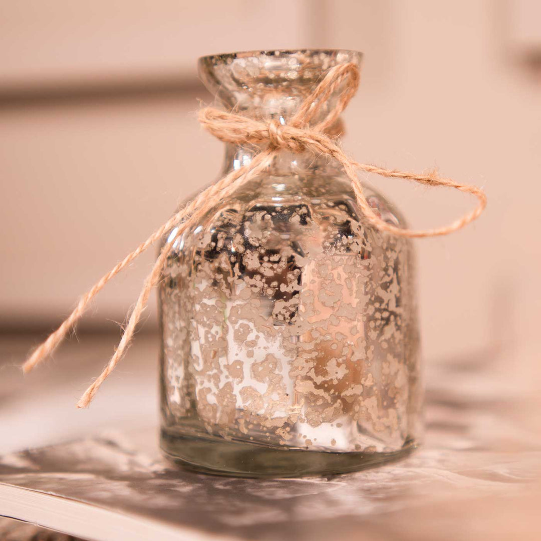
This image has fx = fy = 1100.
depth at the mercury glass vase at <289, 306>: 0.262 metres
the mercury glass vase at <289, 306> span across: 0.061 metres
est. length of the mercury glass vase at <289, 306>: 0.103 metres
